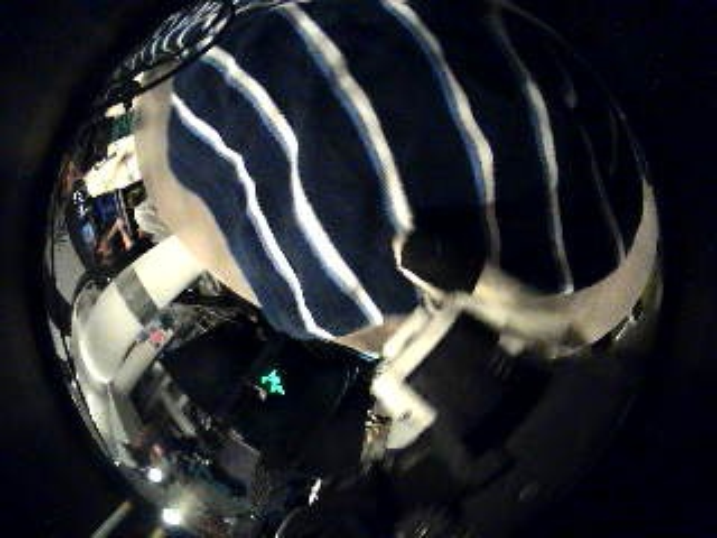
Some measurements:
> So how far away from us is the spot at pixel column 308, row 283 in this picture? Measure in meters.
It's roughly 0.09 m from the lens.
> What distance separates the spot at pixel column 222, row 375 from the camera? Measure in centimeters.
20 cm, roughly.
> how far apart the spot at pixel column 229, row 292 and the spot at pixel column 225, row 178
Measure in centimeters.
29 cm
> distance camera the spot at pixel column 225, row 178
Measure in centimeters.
Roughly 7 cm.
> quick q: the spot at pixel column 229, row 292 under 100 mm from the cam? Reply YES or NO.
NO
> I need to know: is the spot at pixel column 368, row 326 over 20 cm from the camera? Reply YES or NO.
NO
